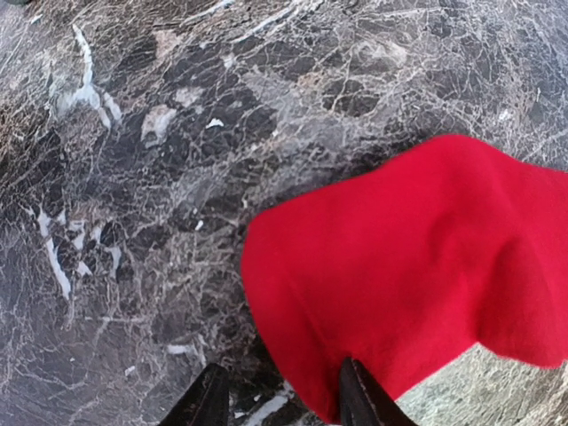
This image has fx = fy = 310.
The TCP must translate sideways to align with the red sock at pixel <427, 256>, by 0.05 metres right.
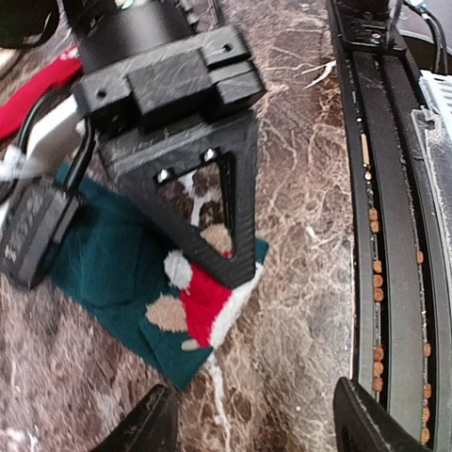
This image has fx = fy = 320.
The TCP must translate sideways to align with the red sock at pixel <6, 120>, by 0.27 metres left.
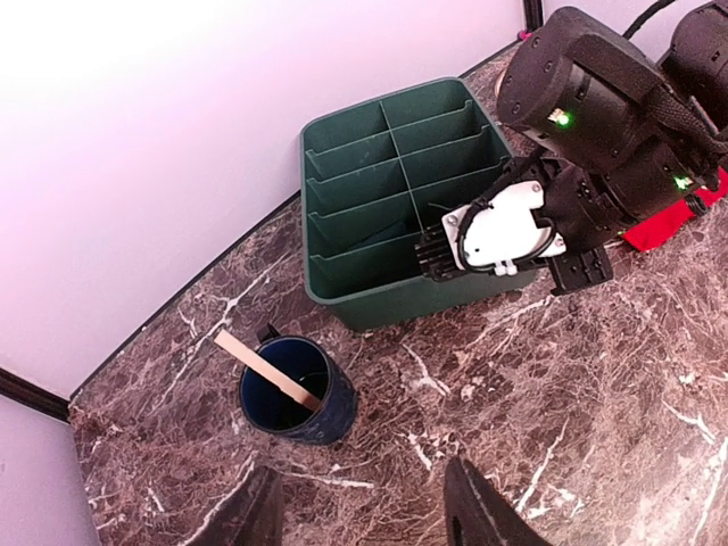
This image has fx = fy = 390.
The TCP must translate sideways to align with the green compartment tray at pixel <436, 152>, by 0.09 metres right.
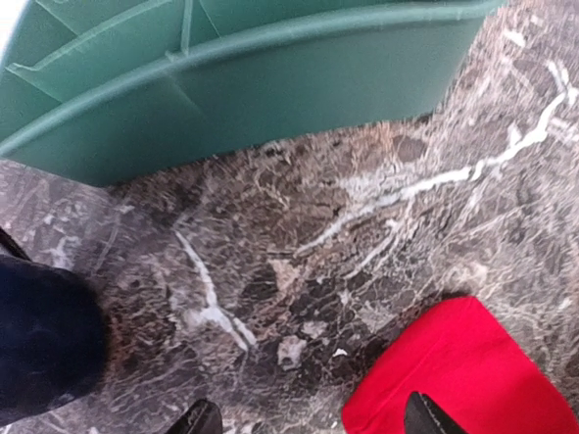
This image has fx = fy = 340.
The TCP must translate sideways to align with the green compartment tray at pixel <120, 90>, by 0.06 metres left.
